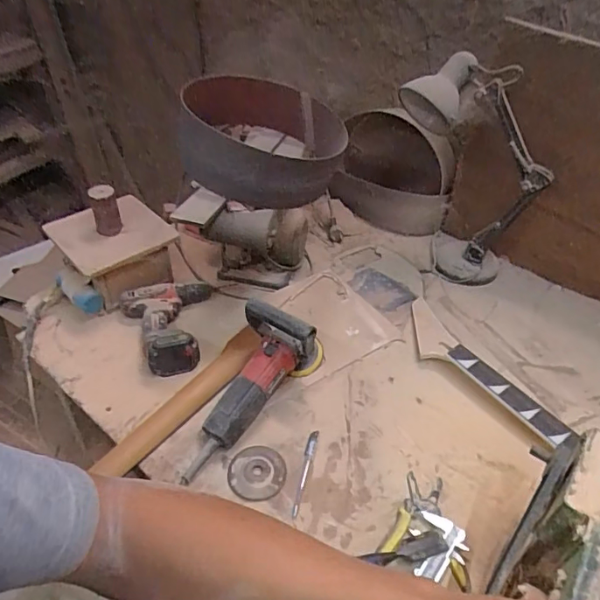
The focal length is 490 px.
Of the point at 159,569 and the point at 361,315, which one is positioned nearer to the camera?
the point at 159,569

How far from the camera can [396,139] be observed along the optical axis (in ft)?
4.057

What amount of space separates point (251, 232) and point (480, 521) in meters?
0.567

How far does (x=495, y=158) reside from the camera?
1054mm

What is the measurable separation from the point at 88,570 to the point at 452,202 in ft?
3.530

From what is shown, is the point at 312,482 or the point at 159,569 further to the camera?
the point at 312,482

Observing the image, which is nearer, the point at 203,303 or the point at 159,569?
the point at 159,569

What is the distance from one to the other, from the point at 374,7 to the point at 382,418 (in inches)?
35.41

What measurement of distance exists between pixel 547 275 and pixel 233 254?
0.694m

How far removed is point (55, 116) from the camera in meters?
1.774

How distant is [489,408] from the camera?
83.3 cm

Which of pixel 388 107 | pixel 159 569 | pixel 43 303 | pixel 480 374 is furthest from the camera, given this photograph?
pixel 388 107

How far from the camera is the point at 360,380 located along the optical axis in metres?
0.899

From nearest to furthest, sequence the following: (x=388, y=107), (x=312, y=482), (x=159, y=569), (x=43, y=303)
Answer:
(x=159, y=569)
(x=312, y=482)
(x=43, y=303)
(x=388, y=107)

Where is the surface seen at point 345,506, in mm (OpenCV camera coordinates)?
(68, 306, 731)

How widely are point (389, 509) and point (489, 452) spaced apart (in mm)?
190

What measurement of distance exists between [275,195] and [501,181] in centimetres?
54.9

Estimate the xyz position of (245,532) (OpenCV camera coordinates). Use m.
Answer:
(-0.037, 0.157, 0.334)

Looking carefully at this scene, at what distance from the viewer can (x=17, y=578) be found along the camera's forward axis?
0.288 meters

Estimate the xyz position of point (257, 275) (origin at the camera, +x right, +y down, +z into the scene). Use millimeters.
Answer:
(-91, -52, 1063)

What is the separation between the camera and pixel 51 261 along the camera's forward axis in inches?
60.89

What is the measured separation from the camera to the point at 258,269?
1.068 meters

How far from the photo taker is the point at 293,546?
332 millimetres
